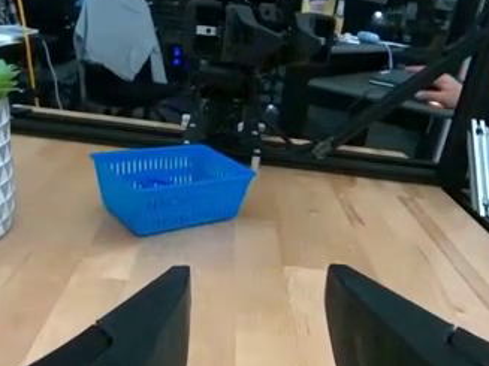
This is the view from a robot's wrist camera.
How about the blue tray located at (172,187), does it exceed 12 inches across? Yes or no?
No.
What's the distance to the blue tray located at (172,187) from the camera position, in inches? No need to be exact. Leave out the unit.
19
